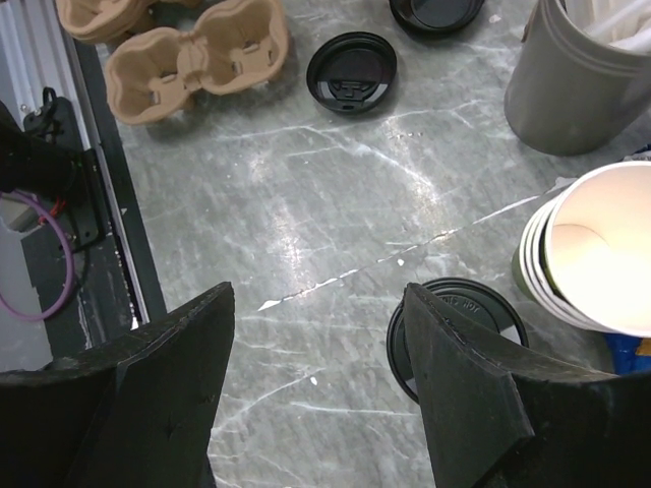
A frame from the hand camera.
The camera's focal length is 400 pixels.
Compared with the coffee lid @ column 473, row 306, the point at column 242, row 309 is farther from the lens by 16.5 cm.
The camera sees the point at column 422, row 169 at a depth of 39.0 cm.
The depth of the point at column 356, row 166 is 40.7 cm.
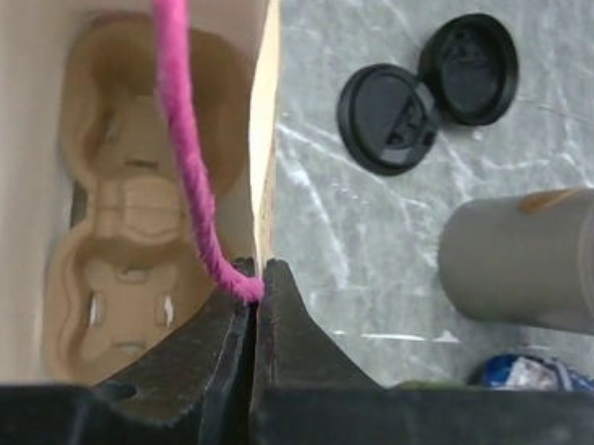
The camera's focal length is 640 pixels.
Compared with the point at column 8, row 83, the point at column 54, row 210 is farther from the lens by 5.3 cm.
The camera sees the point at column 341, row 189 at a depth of 49.0 cm.
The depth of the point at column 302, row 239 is 47.3 cm.
